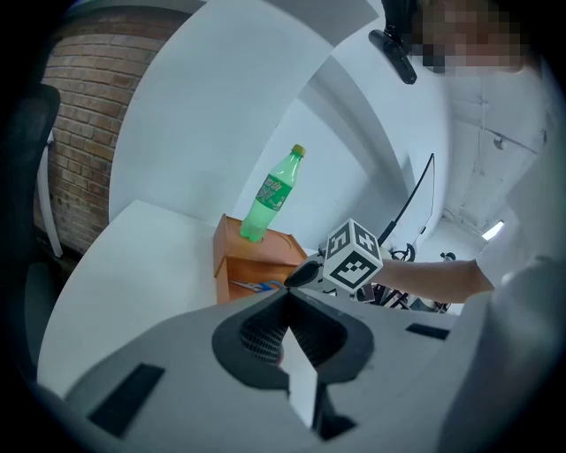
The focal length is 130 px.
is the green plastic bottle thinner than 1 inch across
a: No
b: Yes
a: No
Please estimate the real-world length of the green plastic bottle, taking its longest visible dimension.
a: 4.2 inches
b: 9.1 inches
b: 9.1 inches
